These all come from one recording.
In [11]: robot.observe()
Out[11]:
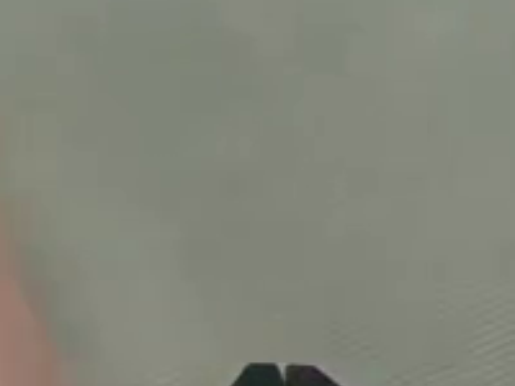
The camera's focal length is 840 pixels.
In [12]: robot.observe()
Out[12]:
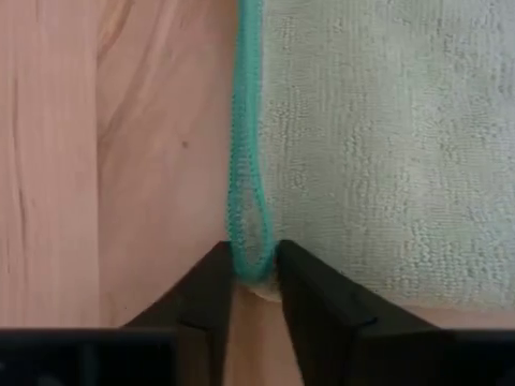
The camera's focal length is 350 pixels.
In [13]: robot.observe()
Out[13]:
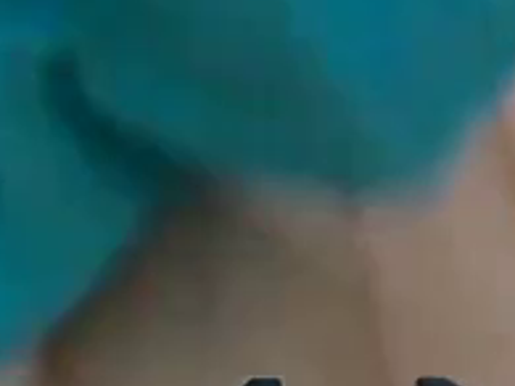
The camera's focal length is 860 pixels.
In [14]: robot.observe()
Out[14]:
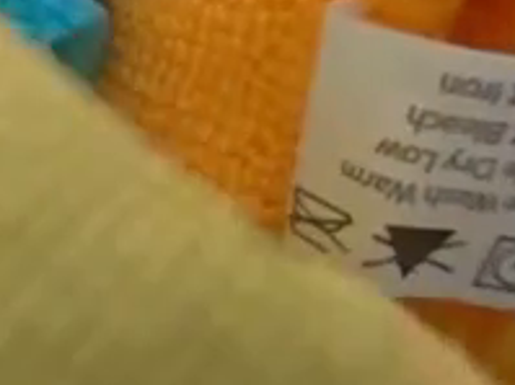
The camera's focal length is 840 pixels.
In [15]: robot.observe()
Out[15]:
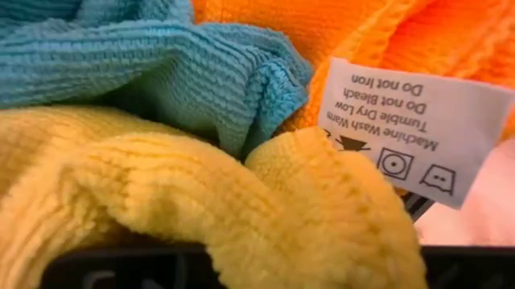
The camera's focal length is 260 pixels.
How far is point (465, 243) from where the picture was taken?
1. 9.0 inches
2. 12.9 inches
1

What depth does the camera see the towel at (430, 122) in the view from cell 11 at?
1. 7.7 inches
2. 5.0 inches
1

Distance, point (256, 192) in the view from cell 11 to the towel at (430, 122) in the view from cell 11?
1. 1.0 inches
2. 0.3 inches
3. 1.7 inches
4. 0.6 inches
3

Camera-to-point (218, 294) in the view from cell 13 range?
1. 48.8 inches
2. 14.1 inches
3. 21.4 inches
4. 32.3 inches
2

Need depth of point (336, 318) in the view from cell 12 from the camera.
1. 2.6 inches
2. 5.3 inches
1

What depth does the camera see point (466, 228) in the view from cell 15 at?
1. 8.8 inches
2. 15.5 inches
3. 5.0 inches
1

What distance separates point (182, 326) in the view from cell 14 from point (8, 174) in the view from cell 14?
0.7 inches

